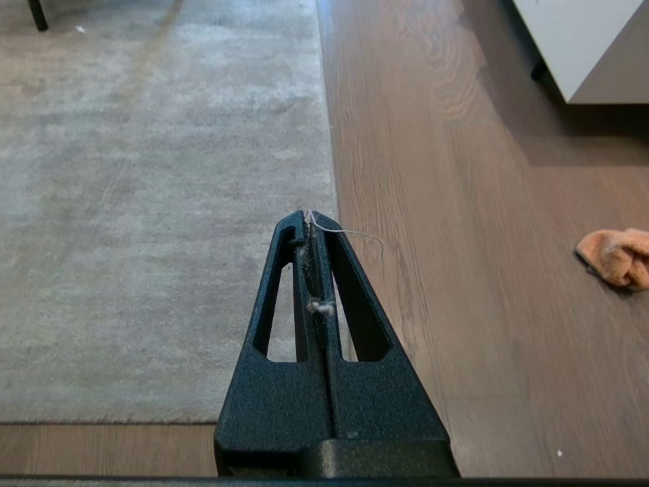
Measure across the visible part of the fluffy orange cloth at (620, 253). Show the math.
Real size ≈ 10.4 cm
Endpoints: (613, 285), (627, 228)
Apparent size = √((627 - 613)² + (285 - 228)²) = 59 px
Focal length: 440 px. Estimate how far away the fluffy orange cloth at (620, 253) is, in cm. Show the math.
Distance = focal length × real size / apparent size = 440 × 10.4 / 59 = 77.6 cm
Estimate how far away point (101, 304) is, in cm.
77.5
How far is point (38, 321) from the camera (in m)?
0.759
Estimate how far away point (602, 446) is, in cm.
65.6
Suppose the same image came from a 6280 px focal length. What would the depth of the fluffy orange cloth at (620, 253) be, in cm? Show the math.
Distance = focal length × real size / apparent size = 6280 × 10.4 / 59 = 1107.0 cm
